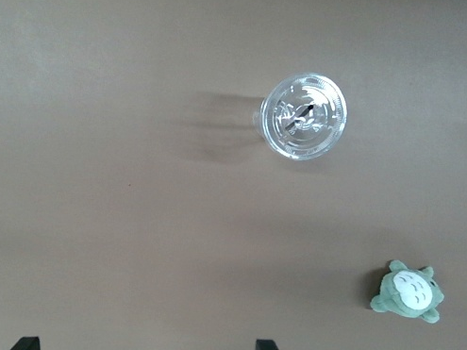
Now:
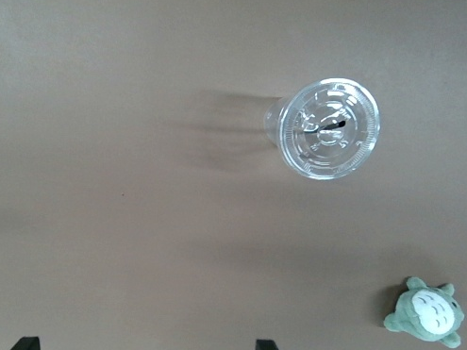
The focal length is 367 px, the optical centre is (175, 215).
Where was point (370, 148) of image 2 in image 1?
[340, 130]
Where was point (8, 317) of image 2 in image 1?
[24, 300]
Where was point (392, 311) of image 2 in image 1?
[378, 293]
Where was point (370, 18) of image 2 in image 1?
[341, 29]
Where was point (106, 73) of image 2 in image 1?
[115, 78]
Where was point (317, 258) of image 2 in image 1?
[306, 243]
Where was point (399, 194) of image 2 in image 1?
[377, 183]
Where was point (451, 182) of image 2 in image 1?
[423, 171]
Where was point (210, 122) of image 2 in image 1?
[206, 119]
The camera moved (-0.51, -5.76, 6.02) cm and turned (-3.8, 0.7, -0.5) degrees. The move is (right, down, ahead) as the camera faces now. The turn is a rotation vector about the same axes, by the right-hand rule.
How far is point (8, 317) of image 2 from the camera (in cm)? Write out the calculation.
Match in image 1: (24, 300)
Lens distortion: small
Without the rotation = (24, 300) rotated by (3.8, -0.7, 0.5) degrees = (20, 274)
Shift in y = 274 - 317 = -43 px
Pixels from centre = 274 - 215 = 59 px
Depth = (focal length * move down - pixels from centre * move ahead) / shift = (367 * (-5.76) - 59 * 6.02) / (-43) = (-2113.92 - 355.18) / (-43) = -2469.1 / (-43) = 57.4 cm
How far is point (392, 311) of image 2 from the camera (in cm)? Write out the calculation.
Match in image 1: (378, 293)
Lens distortion: small
Without the rotation = (378, 293) rotated by (3.8, -0.7, 0.5) degrees = (369, 269)
Shift in y = 269 - 311 = -42 px
Pixels from centre = 269 - 215 = 54 px
Depth = (focal length * move down - pixels from centre * move ahead) / shift = (367 * (-5.76) - 54 * 6.02) / (-42) = (-2113.92 - 325.08) / (-42) = -2439 / (-42) = 58.1 cm
